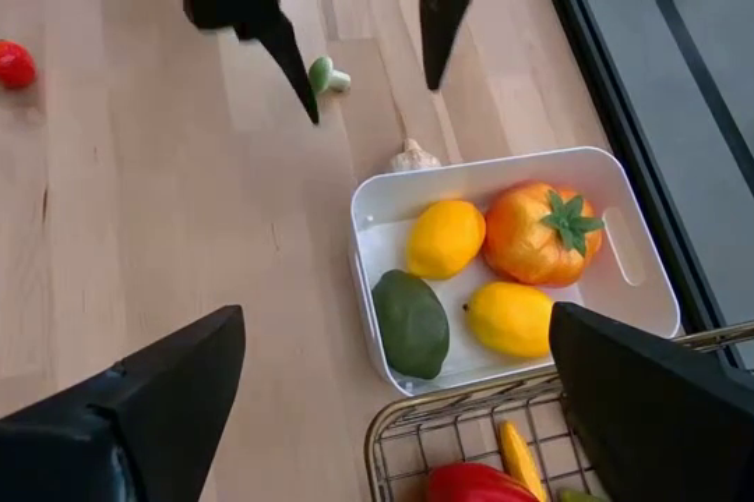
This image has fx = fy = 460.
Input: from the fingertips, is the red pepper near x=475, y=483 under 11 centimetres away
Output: no
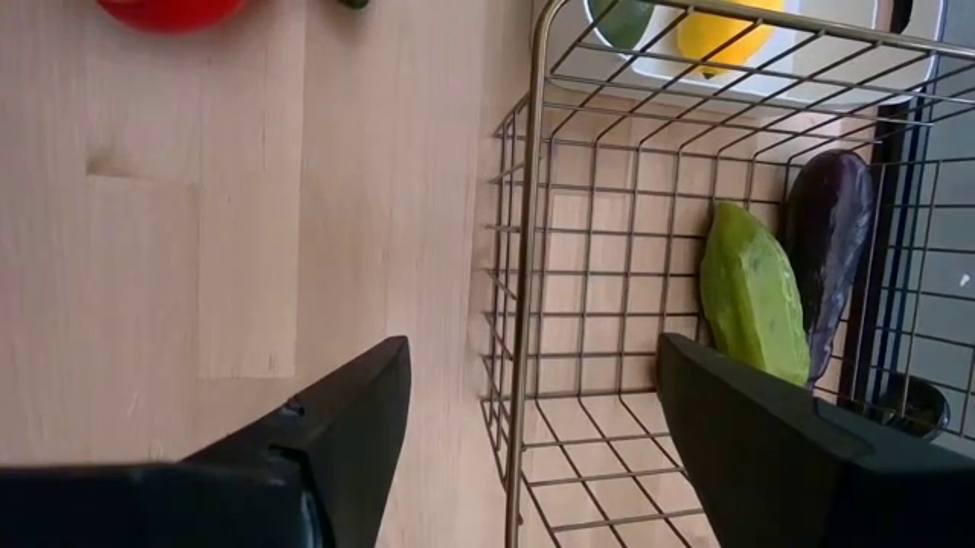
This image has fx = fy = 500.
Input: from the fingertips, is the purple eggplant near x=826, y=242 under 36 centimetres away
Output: yes
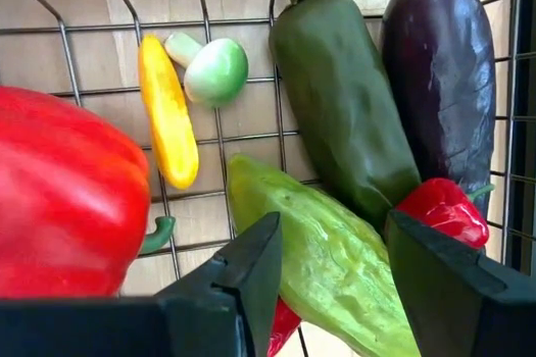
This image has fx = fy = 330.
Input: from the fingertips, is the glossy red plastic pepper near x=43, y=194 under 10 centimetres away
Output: yes
